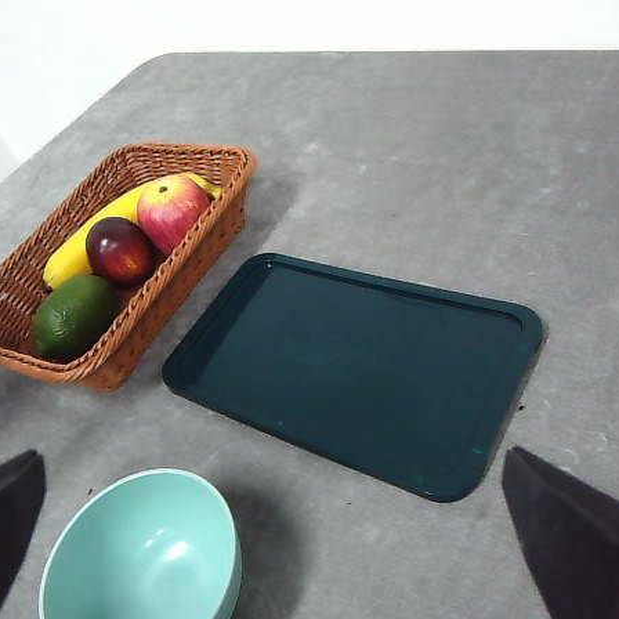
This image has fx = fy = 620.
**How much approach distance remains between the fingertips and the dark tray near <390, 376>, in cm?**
Approximately 30.5 centimetres

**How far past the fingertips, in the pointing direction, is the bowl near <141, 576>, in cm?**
Approximately 21.2 centimetres

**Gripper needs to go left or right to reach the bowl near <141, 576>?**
Left

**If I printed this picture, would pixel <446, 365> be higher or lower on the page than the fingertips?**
Higher

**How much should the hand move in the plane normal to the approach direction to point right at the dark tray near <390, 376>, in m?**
Right by 0.085 metres, down by 0.132 metres

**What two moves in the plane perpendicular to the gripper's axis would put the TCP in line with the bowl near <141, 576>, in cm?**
Left by 8.6 centimetres, down by 22.9 centimetres

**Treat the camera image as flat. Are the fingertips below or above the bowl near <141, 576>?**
Above

